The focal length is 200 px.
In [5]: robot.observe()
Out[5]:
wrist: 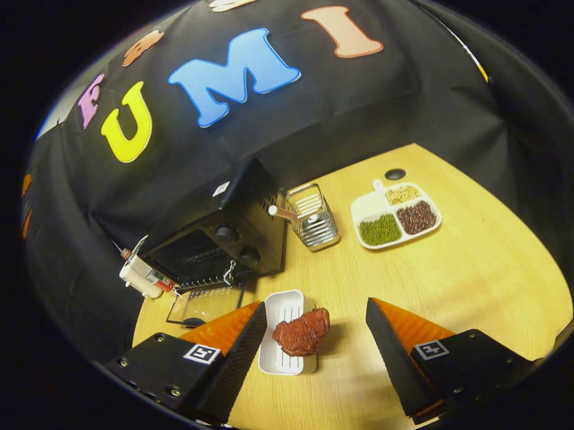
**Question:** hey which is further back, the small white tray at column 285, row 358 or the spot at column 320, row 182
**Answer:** Probably the spot at column 320, row 182.

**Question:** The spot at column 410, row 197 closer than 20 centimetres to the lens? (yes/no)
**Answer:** No

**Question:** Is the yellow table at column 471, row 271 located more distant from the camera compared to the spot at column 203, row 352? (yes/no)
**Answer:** Yes

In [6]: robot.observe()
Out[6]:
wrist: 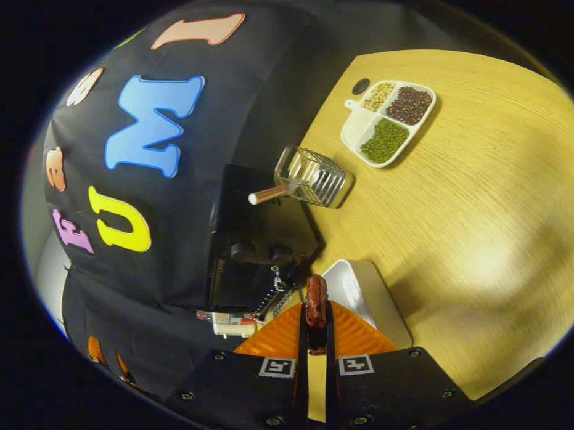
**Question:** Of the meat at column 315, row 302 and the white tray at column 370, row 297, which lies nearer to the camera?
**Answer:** the meat

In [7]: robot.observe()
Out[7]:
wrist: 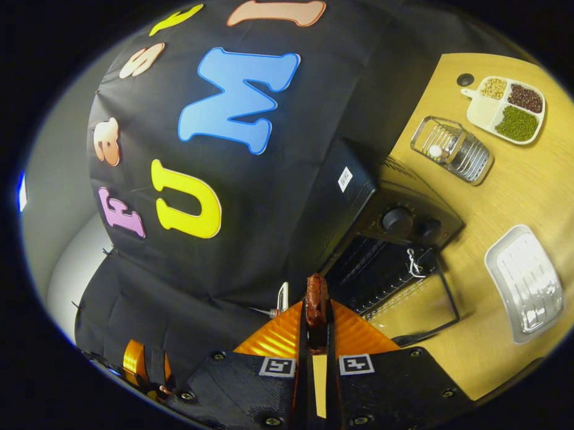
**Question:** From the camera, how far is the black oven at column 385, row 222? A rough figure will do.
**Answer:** I'd estimate 21 centimetres.

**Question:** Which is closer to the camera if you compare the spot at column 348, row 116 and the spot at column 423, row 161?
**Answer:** Going with the spot at column 423, row 161.

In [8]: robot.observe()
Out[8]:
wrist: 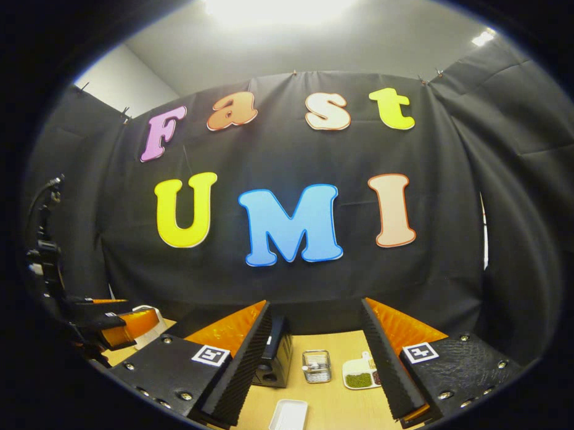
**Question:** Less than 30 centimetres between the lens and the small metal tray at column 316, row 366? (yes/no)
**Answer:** No

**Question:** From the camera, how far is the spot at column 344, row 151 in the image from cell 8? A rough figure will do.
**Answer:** 71 centimetres from the camera.

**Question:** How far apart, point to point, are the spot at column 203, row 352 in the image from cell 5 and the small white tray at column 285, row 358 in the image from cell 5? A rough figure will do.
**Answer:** Roughly 22 centimetres in a straight line.

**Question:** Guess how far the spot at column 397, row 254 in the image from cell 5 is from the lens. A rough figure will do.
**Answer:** Estimated at 27 centimetres.

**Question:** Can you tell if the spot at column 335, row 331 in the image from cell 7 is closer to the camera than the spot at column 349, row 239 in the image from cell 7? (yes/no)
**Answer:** Yes

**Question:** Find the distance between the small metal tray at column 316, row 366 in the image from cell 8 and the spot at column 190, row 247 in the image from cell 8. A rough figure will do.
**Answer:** They're about 64 centimetres apart.

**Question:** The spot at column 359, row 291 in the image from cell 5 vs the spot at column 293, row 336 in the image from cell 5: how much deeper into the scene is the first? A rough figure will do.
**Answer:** 7 centimetres more distance.

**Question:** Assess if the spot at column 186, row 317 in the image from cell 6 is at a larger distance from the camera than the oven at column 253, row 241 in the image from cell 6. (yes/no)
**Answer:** Yes

